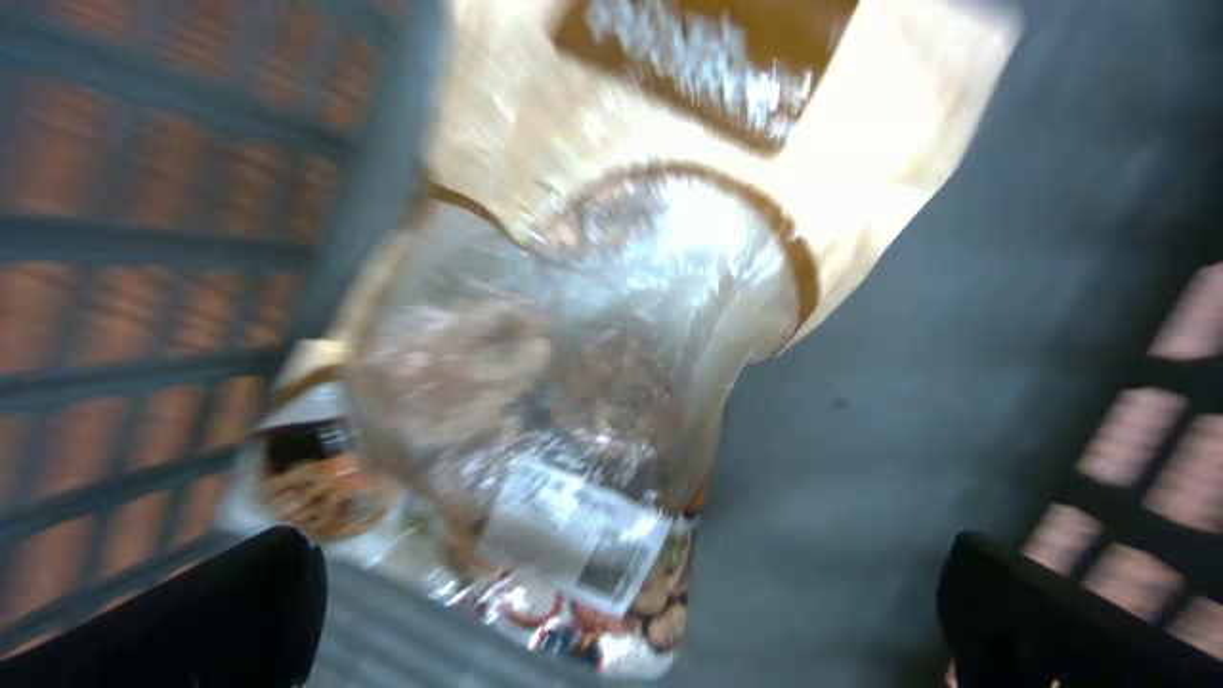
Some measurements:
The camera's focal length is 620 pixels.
[request] Determine whether the small code is narrower than 3 centimeters. Write 1 for yes and 0 for no.
[reply] 1
[request] What's the depth of the small code in this frame? [centimeters] Round it.
[reply] approximately 19 centimeters
